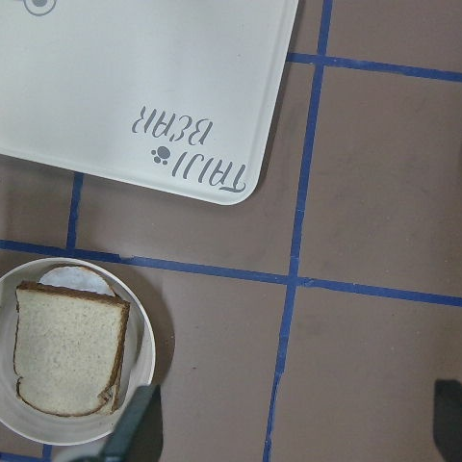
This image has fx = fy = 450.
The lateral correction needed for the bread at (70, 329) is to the left.
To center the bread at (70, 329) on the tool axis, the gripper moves 0.204 m left and 0.072 m down.
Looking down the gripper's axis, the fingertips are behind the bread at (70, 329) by 0.280 m.
